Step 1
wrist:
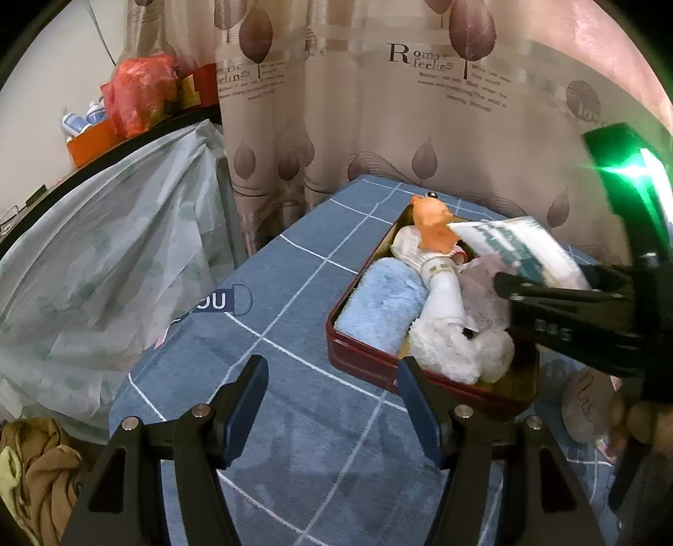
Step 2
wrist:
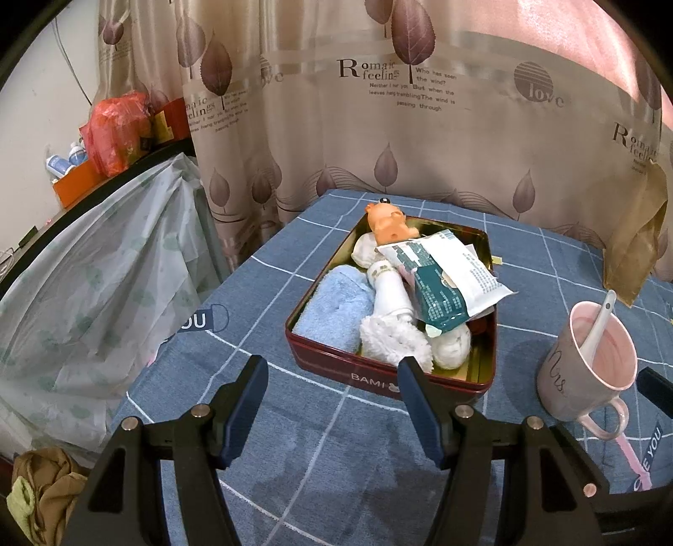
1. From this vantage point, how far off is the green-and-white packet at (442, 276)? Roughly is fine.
209 millimeters
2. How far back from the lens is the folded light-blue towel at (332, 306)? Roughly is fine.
242 millimeters
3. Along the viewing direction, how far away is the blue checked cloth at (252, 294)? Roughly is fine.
311 millimeters
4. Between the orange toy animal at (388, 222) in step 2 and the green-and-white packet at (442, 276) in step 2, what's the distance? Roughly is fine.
99 millimeters
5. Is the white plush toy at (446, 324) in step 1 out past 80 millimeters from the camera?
Yes
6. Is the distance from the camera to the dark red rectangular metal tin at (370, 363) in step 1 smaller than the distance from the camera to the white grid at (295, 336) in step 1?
Yes
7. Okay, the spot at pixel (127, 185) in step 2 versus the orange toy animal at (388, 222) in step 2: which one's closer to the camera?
The orange toy animal at (388, 222) in step 2
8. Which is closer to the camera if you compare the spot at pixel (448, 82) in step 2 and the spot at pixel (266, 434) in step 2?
The spot at pixel (266, 434) in step 2
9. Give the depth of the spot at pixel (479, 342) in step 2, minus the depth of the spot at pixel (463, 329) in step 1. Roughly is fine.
31 millimeters
